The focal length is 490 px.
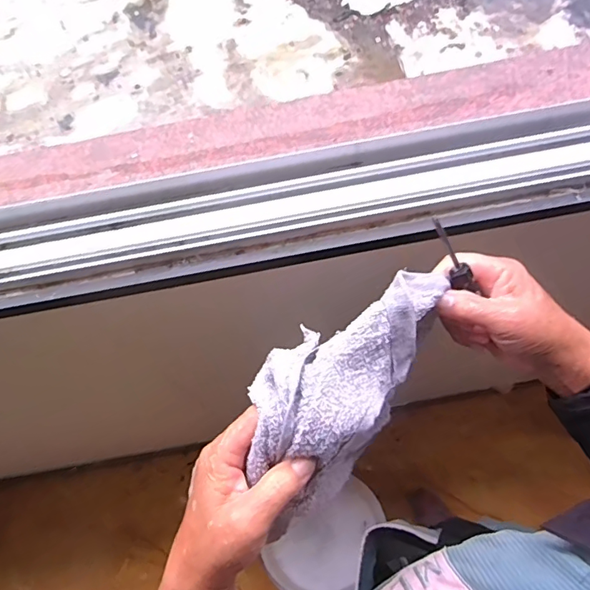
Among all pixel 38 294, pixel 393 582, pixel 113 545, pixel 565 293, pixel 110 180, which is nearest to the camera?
pixel 393 582

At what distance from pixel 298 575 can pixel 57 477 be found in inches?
30.95

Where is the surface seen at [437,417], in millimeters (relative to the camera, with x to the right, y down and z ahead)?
(393, 340, 1311)

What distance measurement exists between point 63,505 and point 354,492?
87.0 cm

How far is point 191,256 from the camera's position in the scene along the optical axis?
452 millimetres

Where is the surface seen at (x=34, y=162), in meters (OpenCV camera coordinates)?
(-0.262, -0.132, 0.515)

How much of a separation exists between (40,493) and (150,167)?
4.170 ft

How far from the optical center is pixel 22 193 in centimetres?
49.8

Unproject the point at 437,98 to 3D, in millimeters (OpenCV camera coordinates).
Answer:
(143, -194, 505)

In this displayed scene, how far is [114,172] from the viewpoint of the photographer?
0.50 metres

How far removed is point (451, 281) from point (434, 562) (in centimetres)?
20.8

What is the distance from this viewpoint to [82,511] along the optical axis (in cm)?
138.5

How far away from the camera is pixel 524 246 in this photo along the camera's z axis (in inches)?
87.40

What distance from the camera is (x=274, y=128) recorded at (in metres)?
0.51

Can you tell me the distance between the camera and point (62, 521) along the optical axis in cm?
136.3

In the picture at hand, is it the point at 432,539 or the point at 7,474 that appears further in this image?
the point at 7,474

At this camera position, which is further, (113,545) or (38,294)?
(113,545)

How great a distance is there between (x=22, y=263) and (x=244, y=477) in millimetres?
301

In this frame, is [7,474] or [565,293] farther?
[565,293]

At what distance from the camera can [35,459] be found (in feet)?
4.58

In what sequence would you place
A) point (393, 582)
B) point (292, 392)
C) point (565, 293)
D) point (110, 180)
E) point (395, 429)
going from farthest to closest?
point (565, 293) → point (395, 429) → point (110, 180) → point (393, 582) → point (292, 392)

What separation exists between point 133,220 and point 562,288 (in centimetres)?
227.7

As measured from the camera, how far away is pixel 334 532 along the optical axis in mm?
1098
